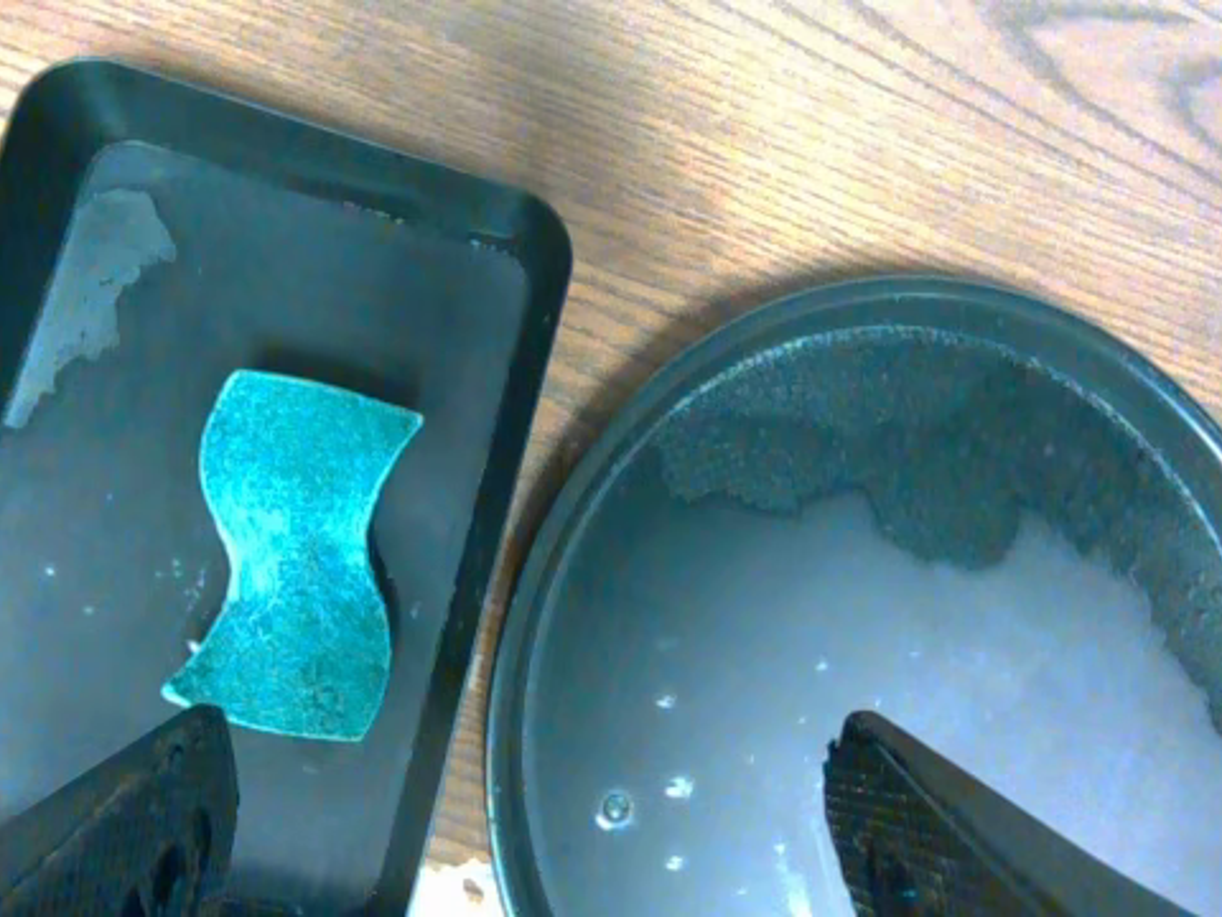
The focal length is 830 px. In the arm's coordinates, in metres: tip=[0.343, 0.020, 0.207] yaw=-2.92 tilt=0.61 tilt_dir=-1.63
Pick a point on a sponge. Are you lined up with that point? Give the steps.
Sponge: at (304, 441)
Where the gripper would land if lowered vertically: (417, 625)
Offset right in the image ≈ -0.040 m
Offset up in the image ≈ 0.062 m
Image right, in the arm's axes = (cos(yaw), sin(yaw)) = (cos(-2.92), sin(-2.92)) = (-0.976, -0.220)
Image up, in the arm's axes = (-sin(yaw), cos(yaw)) = (0.220, -0.976)
Move = offset right · image right + offset up · image up = -0.040 · (-0.976, -0.220) + 0.062 · (0.220, -0.976) = (0.053, -0.052) m
New position = tip + move = (0.343, 0.020) + (0.053, -0.052) = (0.396, -0.032) m
Length of the move = √(0.053² + (-0.052)²) = 0.074 m
Lined up (within 0.02 m)? 0.074 ≥ 0.02, so no
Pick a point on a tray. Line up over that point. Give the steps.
Tray: at (207, 240)
Where the gripper would land if lowered vertically: (417, 625)
Offset right in the image ≈ -0.082 m
Offset up in the image ≈ 0.141 m
Image right, in the arm's axes = (cos(yaw), sin(yaw)) = (cos(-2.92), sin(-2.92)) = (-0.976, -0.220)
Image up, in the arm's axes = (-sin(yaw), cos(yaw)) = (0.220, -0.976)
Move = offset right · image right + offset up · image up = -0.082 · (-0.976, -0.220) + 0.141 · (0.220, -0.976) = (0.111, -0.120) m
New position = tip + move = (0.343, 0.020) + (0.111, -0.120) = (0.454, -0.100) m
Length of the move = √(0.111² + (-0.120)²) = 0.163 m
Lined up before the move (within 0.02 m)? 0.163 ≥ 0.02, so no
